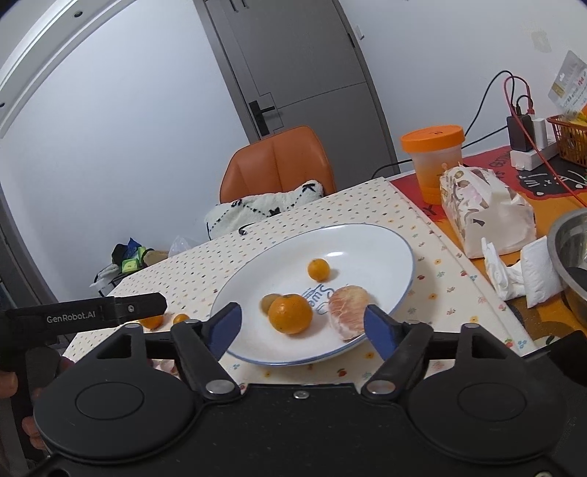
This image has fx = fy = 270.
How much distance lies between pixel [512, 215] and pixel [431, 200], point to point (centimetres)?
About 17.5 cm.
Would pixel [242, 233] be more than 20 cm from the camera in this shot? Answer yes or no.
Yes.
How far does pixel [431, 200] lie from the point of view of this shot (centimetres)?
About 38.3 cm.
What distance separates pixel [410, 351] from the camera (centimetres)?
About 7.3 cm.
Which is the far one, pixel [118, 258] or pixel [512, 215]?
Pixel [118, 258].
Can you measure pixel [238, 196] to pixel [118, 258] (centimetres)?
About 139.8 cm.
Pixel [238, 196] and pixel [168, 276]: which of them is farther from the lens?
Pixel [238, 196].
